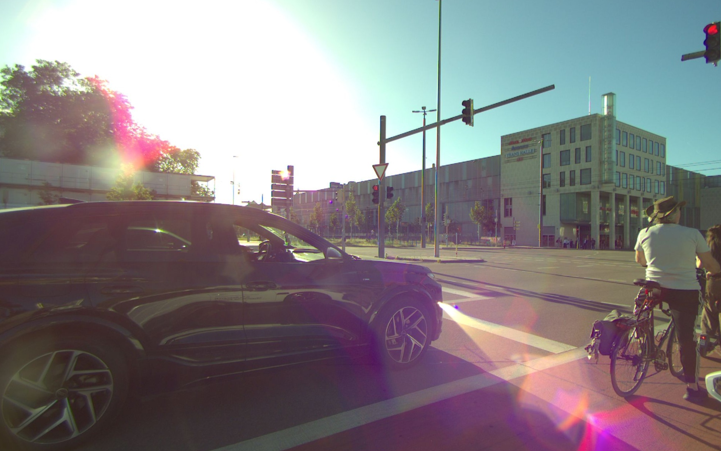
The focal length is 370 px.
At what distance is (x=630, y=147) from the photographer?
218 feet

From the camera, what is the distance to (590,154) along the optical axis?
60.2m

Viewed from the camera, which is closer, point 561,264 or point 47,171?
point 561,264

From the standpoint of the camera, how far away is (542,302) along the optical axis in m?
7.44

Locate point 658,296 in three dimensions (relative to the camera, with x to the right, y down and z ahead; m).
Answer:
(2.80, 0.64, 3.46)

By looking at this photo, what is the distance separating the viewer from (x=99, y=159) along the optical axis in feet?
159

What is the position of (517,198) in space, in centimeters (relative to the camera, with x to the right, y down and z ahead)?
(2994, -493, 7049)

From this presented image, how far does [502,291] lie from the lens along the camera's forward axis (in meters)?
8.69

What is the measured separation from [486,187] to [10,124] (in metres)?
76.5

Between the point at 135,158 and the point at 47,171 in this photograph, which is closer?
the point at 47,171

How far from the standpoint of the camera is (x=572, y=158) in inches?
2463

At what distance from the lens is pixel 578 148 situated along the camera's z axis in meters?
61.8

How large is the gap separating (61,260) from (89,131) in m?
64.7

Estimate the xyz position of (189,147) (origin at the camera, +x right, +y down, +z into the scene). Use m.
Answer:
(-30.31, -13.19, 66.12)

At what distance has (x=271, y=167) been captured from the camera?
1288 inches

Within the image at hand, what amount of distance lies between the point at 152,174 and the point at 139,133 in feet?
34.0

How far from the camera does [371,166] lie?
53.2 ft

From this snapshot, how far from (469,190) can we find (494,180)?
628 centimetres

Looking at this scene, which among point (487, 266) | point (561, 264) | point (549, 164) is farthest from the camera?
point (549, 164)

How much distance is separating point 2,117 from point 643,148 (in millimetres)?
101982

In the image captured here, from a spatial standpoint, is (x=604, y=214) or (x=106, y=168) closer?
(x=106, y=168)

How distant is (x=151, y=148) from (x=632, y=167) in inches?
3160

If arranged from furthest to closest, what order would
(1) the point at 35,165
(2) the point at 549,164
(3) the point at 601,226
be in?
(3) the point at 601,226, (2) the point at 549,164, (1) the point at 35,165
